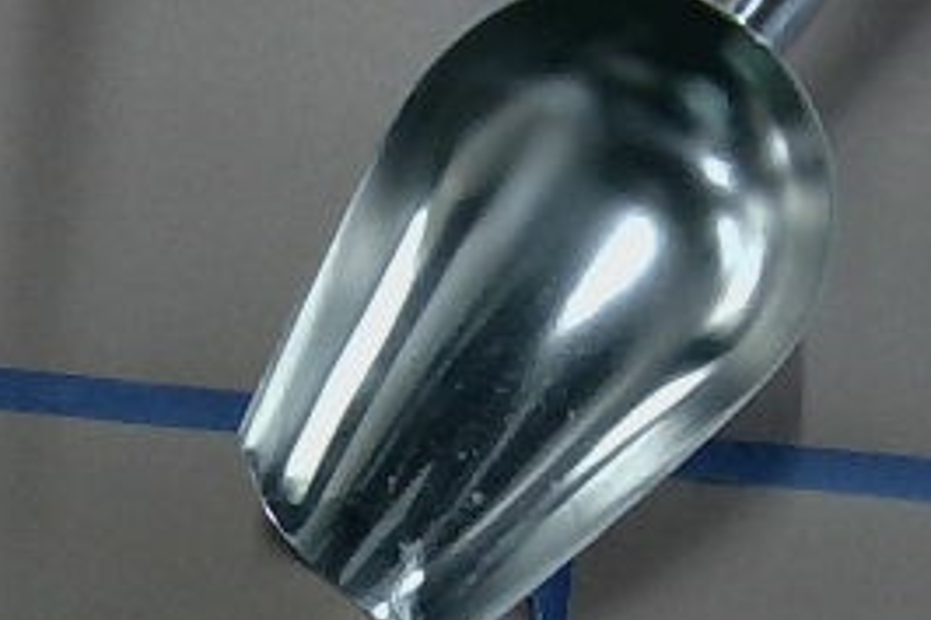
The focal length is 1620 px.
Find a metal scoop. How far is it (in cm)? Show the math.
Pixel: (575, 260)
Edges: (459, 41), (828, 233)
Size in pixels = √((828 − 459)² + (233 − 41)²) = 416 px
Physical size ≈ 8.8 cm
Distance from the camera = focal length × physical size ÷ size in pixels = 1620 × 8.8 ÷ 416 = 34.3 cm
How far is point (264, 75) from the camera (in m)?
0.386
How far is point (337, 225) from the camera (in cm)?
38.2
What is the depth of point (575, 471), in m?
0.353
